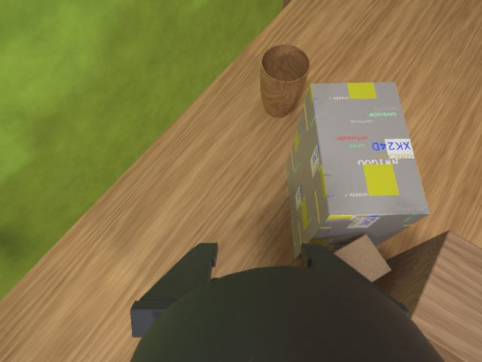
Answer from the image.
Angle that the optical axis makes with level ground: 66 degrees
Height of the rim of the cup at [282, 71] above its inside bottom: 9.5 cm
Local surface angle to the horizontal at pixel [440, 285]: 0 degrees
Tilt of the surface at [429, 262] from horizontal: 90 degrees
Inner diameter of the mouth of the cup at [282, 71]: 6.5 cm
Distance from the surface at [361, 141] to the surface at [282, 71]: 25.7 cm
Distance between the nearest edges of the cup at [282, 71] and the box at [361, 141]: 7.7 cm
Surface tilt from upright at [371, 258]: 90 degrees
